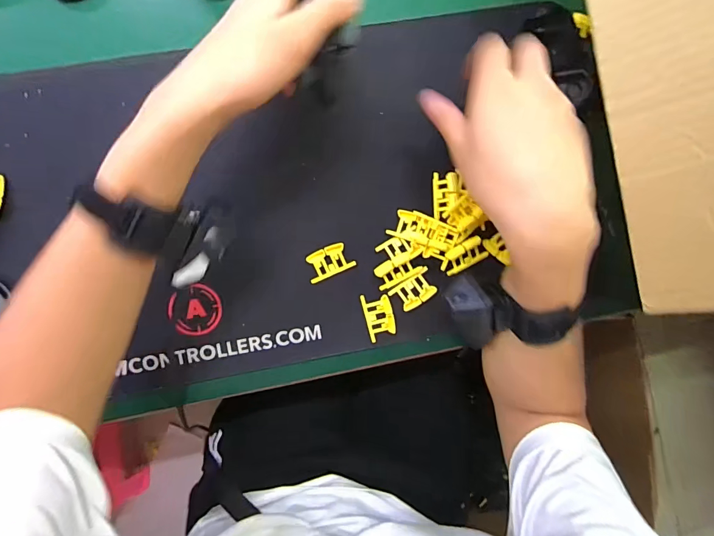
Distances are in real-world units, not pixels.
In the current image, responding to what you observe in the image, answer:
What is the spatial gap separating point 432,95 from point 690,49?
0.157 meters

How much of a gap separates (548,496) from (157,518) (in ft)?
3.819

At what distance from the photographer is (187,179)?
0.264 meters

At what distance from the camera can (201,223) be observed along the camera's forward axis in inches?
10.78

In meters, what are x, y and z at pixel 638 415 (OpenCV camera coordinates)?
(0.557, 0.292, 0.753)

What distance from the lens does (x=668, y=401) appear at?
116.6cm

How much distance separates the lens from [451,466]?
52.4 cm

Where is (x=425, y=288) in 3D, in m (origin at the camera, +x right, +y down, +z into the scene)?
(0.065, 0.019, 0.359)

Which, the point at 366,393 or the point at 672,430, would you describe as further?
the point at 672,430

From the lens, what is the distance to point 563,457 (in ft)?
1.002

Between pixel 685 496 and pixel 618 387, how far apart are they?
0.837 metres

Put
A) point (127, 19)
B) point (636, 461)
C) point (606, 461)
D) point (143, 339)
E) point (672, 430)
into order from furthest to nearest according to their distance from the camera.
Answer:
1. point (672, 430)
2. point (636, 461)
3. point (127, 19)
4. point (143, 339)
5. point (606, 461)

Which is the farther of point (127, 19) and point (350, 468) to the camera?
point (350, 468)

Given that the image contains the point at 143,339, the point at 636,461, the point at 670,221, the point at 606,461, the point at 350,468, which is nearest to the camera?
the point at 670,221

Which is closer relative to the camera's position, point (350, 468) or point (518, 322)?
point (518, 322)

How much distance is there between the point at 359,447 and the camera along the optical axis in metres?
0.559

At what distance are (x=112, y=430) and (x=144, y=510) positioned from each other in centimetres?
28.3

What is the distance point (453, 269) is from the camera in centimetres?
36.6

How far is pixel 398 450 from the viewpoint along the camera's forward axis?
0.551 metres

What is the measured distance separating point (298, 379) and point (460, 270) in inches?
7.78

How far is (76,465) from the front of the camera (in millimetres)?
239

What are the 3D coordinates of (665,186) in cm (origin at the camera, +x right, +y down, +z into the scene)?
(20.1, -5.3, 24.8)

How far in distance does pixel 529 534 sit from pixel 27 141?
0.535 metres
